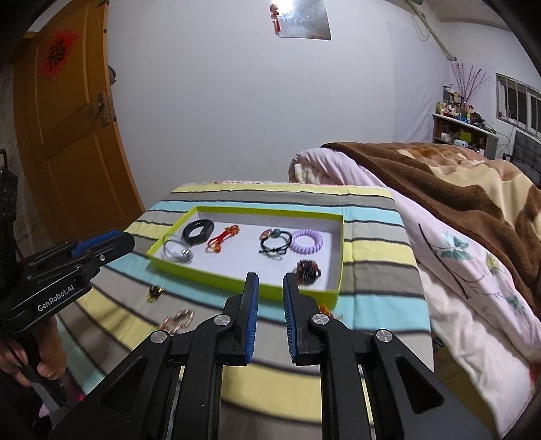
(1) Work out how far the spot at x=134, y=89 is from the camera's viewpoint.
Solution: 91.4 cm
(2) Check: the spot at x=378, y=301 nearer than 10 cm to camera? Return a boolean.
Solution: false
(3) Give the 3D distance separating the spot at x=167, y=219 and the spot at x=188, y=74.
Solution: 111.1 cm
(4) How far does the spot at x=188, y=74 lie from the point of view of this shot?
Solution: 96.9 cm
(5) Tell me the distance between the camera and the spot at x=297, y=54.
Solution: 102.4 cm
